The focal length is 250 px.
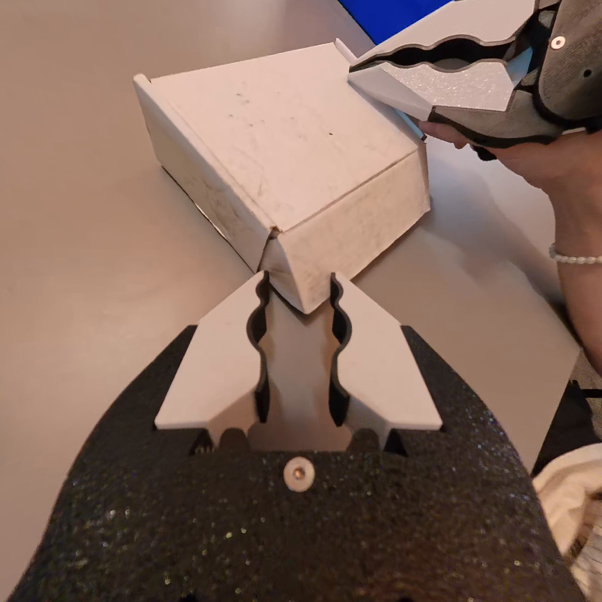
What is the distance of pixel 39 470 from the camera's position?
11.0cm

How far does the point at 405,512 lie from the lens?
4.5 centimetres

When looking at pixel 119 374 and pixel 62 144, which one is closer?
pixel 119 374

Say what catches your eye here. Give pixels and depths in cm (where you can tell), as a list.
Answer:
- bead bracelet [578,259]
- white mailer box [286,136]: 14.6 cm

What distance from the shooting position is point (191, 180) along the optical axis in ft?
0.491

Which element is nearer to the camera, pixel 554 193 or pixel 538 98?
pixel 538 98

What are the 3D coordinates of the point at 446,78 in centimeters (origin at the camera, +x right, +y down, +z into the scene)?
(8.9, -13.6, 15.4)

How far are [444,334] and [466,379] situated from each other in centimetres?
3.7

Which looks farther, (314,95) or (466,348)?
(466,348)

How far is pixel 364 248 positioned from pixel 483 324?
5.44 inches

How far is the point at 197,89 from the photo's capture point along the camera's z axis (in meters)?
0.137

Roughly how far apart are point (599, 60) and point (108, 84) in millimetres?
301

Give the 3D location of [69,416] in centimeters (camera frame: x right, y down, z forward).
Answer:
(-10.9, 5.4, 11.9)

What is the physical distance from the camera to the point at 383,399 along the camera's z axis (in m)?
0.069

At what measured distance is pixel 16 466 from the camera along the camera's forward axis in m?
0.108

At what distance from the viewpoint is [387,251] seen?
212 millimetres

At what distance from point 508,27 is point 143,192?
0.778 ft

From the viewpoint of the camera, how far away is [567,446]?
0.275 metres
